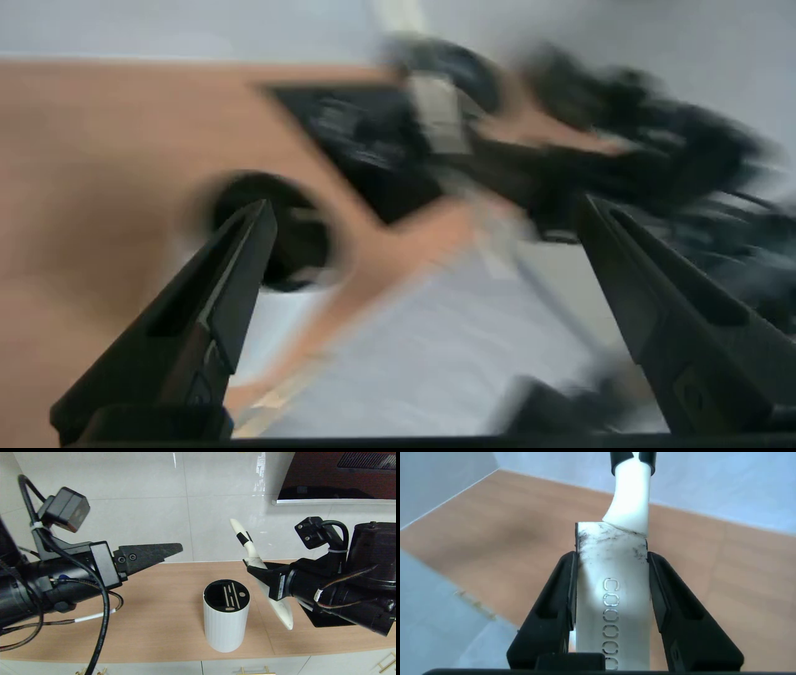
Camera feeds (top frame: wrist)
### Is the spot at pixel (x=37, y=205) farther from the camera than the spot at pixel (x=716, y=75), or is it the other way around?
the spot at pixel (x=716, y=75)

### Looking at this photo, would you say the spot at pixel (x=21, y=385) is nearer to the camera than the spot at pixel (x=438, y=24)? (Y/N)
Y

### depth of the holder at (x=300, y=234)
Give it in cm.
about 36.9 cm

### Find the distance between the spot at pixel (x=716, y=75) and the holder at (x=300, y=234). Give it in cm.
about 205.5 cm

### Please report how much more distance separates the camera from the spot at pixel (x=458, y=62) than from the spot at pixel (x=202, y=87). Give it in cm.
about 47.0 cm

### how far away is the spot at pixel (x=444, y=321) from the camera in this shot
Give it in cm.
about 183.4 cm

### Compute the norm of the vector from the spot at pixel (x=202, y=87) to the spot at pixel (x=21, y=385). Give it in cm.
about 54.2 cm

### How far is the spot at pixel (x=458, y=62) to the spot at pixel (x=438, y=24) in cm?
about 19.2 cm

